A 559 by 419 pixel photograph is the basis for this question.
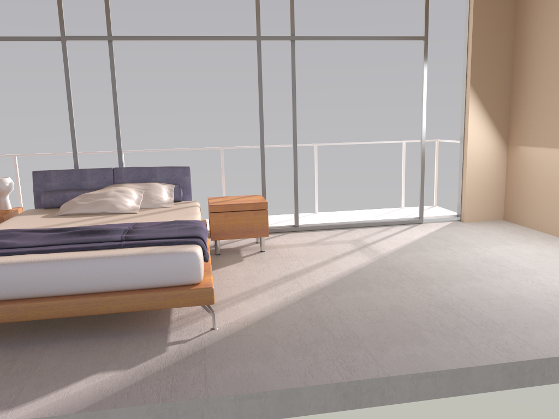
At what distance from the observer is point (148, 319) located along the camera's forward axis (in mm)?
3568

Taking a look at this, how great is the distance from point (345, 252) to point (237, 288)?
1.51 metres

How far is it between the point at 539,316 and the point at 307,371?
5.98 ft

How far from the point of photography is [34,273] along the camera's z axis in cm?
314

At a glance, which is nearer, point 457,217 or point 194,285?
point 194,285

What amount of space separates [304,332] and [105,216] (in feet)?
7.84

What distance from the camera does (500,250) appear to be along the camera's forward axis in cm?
514

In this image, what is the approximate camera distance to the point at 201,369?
283cm

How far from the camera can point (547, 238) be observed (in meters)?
5.58

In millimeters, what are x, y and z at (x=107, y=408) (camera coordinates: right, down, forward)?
(-877, 1014, 2466)

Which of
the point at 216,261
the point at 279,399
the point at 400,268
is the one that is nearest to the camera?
the point at 279,399

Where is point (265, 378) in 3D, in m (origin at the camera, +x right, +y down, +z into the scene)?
(-0.08, 0.95, 2.71)

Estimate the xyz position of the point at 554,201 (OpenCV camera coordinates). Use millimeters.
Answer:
(3215, -93, 5662)

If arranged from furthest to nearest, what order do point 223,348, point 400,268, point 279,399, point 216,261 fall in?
1. point 216,261
2. point 400,268
3. point 223,348
4. point 279,399

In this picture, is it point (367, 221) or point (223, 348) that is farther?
point (367, 221)

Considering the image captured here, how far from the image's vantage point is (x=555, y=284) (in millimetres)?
4076

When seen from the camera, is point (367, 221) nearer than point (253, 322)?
No

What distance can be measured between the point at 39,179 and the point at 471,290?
14.7 ft

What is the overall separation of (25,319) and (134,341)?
2.32ft

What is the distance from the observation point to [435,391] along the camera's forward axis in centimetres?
276

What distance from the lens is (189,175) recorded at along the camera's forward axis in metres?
5.49

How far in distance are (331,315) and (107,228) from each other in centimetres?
190

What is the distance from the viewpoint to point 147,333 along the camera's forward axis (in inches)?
132
